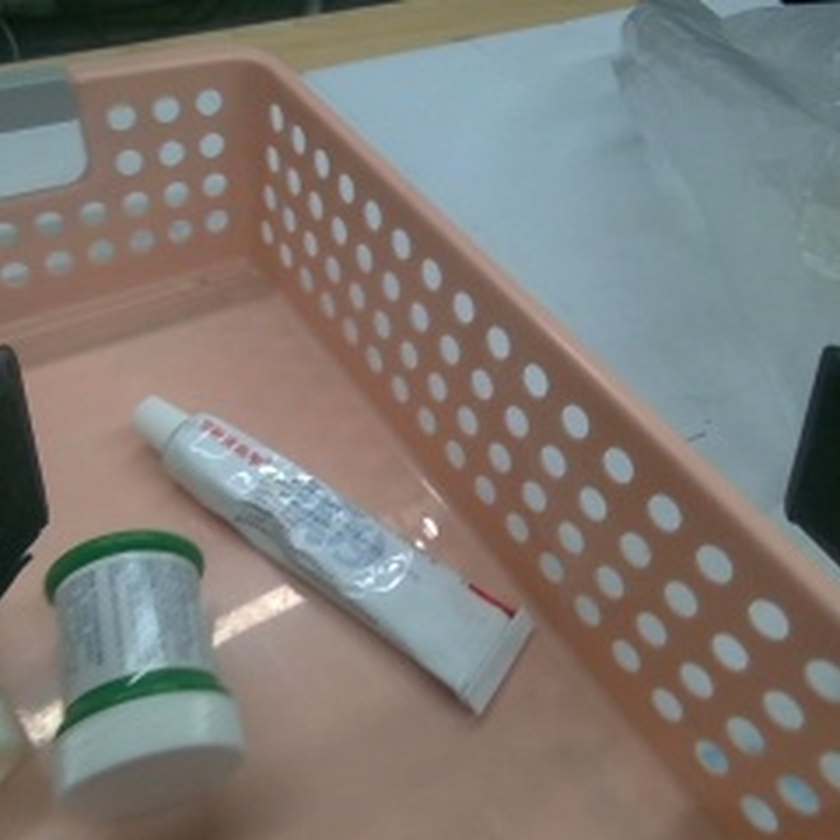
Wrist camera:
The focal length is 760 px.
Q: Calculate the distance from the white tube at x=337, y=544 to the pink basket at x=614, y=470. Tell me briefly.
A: 80 mm
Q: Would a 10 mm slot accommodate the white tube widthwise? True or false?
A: false
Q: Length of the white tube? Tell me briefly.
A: Around 132 mm long.
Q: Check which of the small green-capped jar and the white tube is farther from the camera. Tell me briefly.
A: Farther: the white tube
